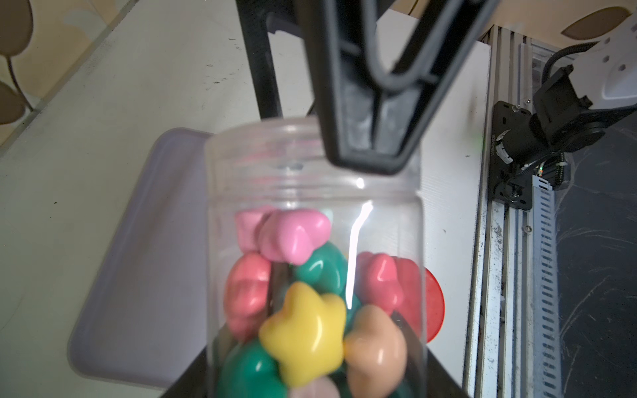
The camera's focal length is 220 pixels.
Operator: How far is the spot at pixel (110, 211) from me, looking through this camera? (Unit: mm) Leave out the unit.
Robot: 309
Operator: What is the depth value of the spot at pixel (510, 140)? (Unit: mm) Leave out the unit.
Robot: 373
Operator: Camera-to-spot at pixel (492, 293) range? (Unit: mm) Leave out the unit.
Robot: 326
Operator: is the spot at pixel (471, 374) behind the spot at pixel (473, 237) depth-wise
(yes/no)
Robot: no
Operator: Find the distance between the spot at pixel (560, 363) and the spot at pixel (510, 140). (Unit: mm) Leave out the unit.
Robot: 310
